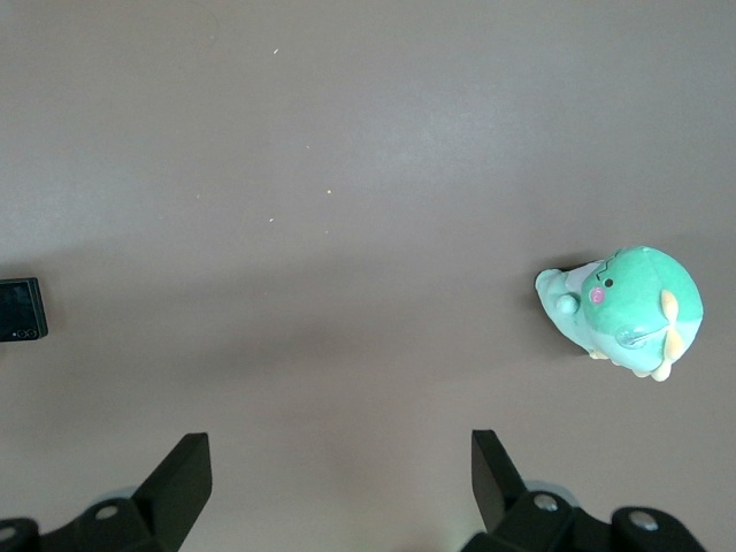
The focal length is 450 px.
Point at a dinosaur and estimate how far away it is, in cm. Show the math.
Position in the image: (621, 312)
Edge pixels: (578, 268), (688, 347)
Size in the image = √((688 − 578)² + (347 − 268)²) = 135 px
True size ≈ 13.2 cm
Distance = focal length × true size / size in the image = 450 × 13.2 / 135 = 44.0 cm
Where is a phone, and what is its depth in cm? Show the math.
Position in the image: (21, 308)
Edge pixels: (20, 279), (24, 341)
Size in the image = √((24 − 20)² + (341 − 279)²) = 62 px
True size ≈ 8.6 cm
Distance = focal length × true size / size in the image = 450 × 8.6 / 62 = 62.4 cm
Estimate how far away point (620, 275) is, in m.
0.43
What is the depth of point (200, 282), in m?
0.59
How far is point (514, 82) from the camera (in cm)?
53.3
